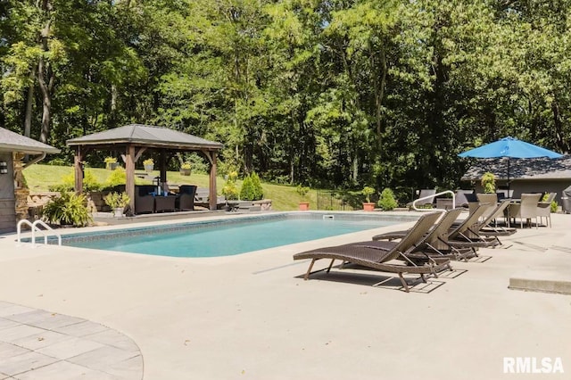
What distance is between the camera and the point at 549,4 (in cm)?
2208

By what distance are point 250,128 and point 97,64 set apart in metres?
9.76

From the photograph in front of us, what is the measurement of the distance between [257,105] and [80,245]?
17920mm

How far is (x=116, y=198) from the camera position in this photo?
53.8 ft

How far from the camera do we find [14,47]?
23.2m

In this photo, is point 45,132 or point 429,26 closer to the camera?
point 429,26

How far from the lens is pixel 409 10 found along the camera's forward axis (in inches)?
850

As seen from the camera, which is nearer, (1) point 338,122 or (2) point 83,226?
(2) point 83,226

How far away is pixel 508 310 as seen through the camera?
4.67m

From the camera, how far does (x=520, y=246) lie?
914 cm

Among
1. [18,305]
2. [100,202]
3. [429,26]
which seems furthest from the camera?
[429,26]

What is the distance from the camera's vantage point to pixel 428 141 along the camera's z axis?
25.0 m

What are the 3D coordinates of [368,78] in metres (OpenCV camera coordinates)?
(4.45, -5.97, 26.00)

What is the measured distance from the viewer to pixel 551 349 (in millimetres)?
3582

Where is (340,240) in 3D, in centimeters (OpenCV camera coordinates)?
(114, 104, 1011)

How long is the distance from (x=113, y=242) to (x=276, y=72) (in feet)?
59.5

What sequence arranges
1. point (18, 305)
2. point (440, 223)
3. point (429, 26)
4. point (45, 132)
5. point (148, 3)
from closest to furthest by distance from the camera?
point (18, 305), point (440, 223), point (429, 26), point (45, 132), point (148, 3)

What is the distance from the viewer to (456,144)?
1042 inches

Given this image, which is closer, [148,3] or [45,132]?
[45,132]

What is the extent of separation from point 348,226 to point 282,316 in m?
12.6

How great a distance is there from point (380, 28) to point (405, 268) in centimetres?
1884

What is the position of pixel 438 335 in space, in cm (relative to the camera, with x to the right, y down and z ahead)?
(123, 118, 393)

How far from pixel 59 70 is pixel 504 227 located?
1059 inches
